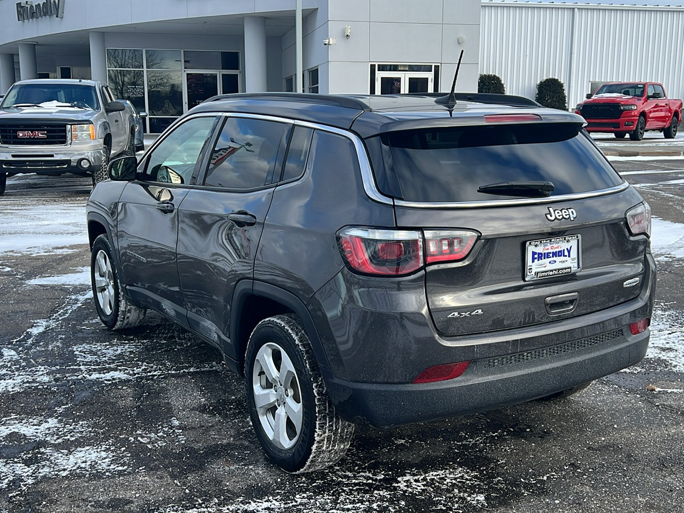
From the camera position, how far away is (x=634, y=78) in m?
39.5

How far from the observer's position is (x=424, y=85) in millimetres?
28459

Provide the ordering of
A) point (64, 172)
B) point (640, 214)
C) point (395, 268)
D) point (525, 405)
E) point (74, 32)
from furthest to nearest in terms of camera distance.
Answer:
point (74, 32), point (64, 172), point (525, 405), point (640, 214), point (395, 268)

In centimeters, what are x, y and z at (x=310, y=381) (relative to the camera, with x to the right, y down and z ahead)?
(-13, 53, 322)

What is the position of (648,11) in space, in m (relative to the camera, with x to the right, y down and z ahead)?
(15.79, -12.63, 39.01)

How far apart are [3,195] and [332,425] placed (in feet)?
41.3

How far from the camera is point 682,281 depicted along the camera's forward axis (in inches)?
279

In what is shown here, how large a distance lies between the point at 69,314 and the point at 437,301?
411cm

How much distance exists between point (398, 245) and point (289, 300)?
620mm

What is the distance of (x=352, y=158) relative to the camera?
3.18 m

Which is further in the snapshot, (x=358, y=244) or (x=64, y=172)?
(x=64, y=172)

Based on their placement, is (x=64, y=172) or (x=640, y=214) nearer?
(x=640, y=214)

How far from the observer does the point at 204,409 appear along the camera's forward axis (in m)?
4.21

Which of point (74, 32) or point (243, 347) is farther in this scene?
point (74, 32)

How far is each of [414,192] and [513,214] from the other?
1.45ft

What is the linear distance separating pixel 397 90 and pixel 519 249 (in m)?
26.1

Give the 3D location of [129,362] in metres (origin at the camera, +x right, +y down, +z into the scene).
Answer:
(-1.40, 0.70, 4.97)

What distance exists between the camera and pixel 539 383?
10.6 ft

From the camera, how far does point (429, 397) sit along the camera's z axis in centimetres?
303

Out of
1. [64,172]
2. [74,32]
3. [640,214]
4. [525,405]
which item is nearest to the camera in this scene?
[640,214]

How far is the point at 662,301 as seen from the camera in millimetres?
6417

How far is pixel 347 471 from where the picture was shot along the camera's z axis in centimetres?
351

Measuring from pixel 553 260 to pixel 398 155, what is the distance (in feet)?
2.63
